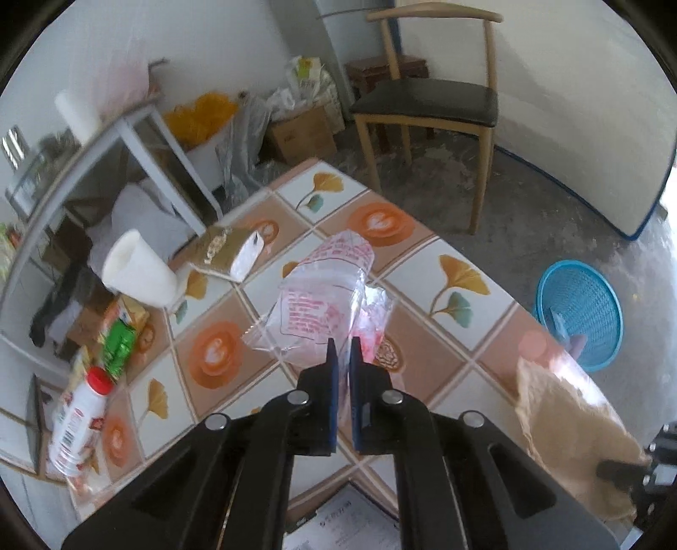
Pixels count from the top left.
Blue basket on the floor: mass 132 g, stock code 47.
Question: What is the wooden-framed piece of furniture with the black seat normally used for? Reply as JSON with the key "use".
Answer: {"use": "sitting on"}

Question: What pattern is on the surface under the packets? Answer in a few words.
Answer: Squares with leaves and coffee cups

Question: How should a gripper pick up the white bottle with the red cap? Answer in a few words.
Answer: Grip firmly around its body, without crushing

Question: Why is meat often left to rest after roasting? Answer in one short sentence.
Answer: Resting helps the meat keep its juices when it is cut.

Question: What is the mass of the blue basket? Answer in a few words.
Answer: 132 g

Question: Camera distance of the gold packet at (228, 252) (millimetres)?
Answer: around 240 mm

